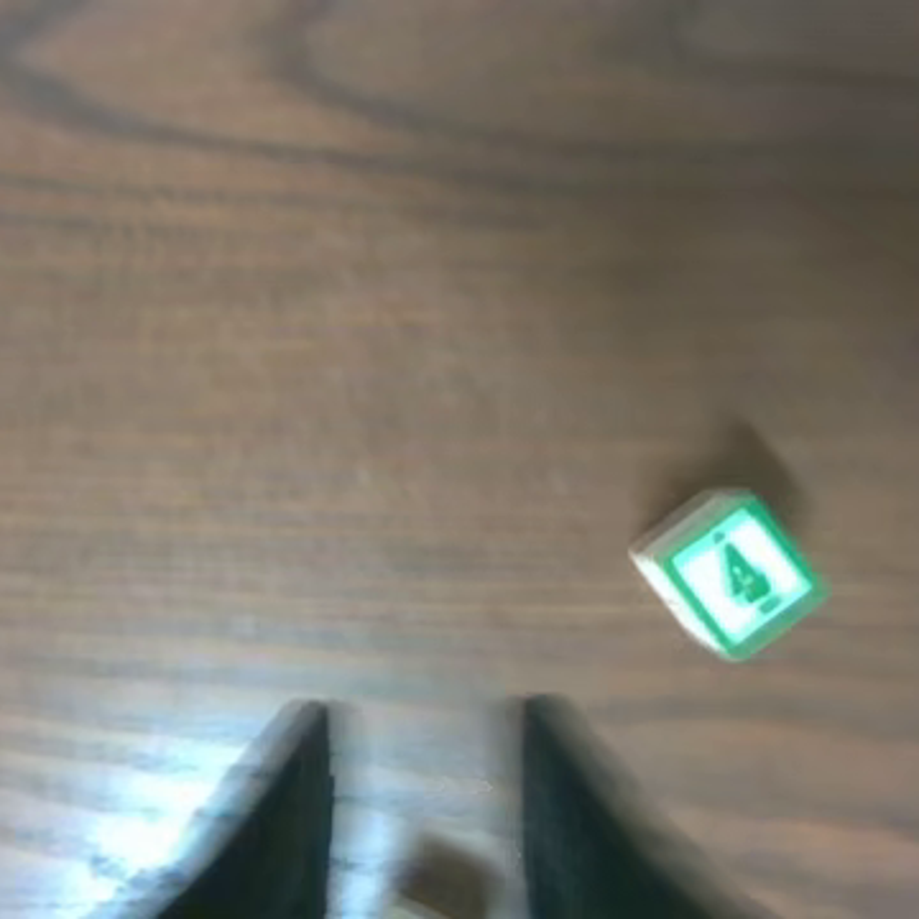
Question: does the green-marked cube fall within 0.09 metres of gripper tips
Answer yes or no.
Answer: No

